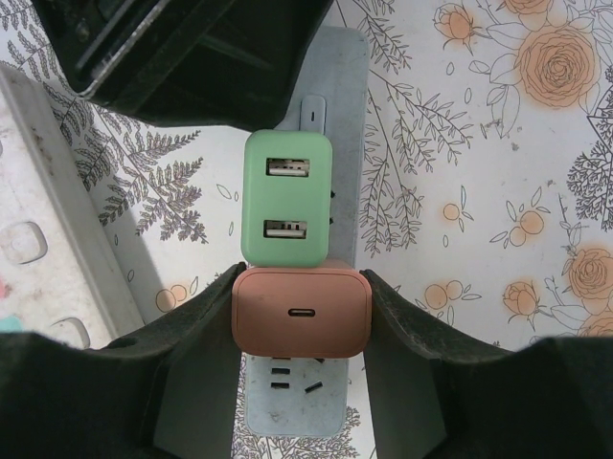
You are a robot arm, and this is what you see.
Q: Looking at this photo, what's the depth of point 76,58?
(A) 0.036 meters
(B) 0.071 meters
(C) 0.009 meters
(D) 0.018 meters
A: B
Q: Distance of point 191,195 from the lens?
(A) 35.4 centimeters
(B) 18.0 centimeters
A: B
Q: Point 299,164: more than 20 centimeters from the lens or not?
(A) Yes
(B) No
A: B
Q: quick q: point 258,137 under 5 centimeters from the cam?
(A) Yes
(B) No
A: B
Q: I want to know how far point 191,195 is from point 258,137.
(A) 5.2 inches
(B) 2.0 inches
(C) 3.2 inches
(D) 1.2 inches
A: C
